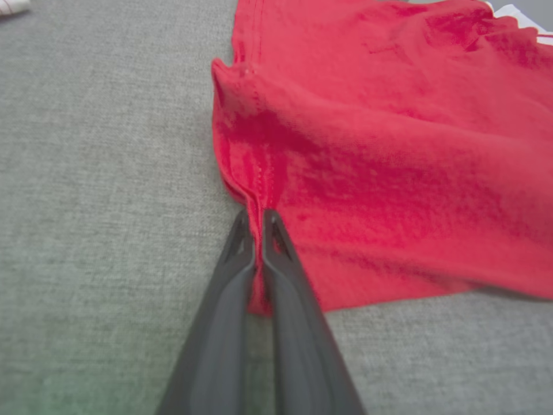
The camera's distance to the garment seen at [416, 173] comes out to 10.8 centimeters.
Seen from the camera, the point at [32, 335] lies at a depth of 7.3 centimeters.
The camera is separated from the point at [366, 181] by 10.7 centimeters.
The camera sees the point at [331, 211] at a depth of 10.6 centimeters.
Of the point at [112, 351] and the point at [405, 175], the more remote from the camera is the point at [405, 175].
The camera sees the point at [552, 366] at a depth of 9.6 centimeters.
